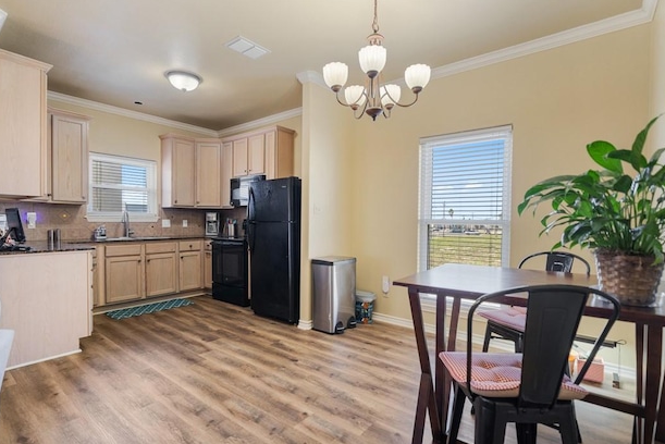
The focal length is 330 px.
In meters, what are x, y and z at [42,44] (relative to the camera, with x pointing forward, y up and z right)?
(2.97, 1.57, -2.56)

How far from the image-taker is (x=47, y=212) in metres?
4.01

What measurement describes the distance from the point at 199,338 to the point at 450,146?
3.15 m

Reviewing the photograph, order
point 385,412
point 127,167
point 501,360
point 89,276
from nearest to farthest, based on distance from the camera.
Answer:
point 501,360 < point 385,412 < point 89,276 < point 127,167

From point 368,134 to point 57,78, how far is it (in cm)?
349

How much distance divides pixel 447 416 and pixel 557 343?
1.05 meters

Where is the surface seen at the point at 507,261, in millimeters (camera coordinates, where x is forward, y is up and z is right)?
(3046, -364, 1602)

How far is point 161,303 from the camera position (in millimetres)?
4631

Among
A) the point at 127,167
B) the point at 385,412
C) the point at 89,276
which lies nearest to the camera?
the point at 385,412

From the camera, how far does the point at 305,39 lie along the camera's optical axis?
2.86 meters

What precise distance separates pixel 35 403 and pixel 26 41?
296 cm

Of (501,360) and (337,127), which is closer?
(501,360)

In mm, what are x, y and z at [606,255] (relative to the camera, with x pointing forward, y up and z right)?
(1204, -120, 992)

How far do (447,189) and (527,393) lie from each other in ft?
8.30

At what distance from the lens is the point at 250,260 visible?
13.6ft

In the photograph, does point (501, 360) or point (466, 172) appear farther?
point (466, 172)

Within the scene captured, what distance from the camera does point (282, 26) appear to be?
2.67 meters

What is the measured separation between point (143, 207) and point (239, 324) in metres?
2.55

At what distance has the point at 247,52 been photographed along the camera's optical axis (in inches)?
121

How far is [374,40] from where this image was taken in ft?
6.50

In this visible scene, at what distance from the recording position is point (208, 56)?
10.4 feet

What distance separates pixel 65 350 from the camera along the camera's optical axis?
9.36ft

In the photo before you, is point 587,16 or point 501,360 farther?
point 587,16
